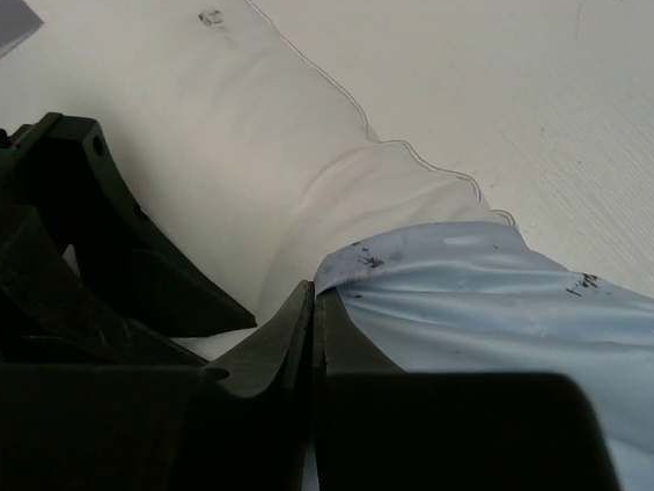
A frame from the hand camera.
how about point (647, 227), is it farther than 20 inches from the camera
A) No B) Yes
A
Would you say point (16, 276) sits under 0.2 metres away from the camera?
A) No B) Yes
B
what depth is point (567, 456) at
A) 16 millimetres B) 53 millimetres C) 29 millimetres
C
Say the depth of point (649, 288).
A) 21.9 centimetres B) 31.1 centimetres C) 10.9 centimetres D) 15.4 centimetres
B
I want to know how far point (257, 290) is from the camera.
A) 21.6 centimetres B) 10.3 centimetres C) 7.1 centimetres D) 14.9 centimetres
A
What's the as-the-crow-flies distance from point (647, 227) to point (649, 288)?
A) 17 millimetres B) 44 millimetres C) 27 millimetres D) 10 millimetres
B
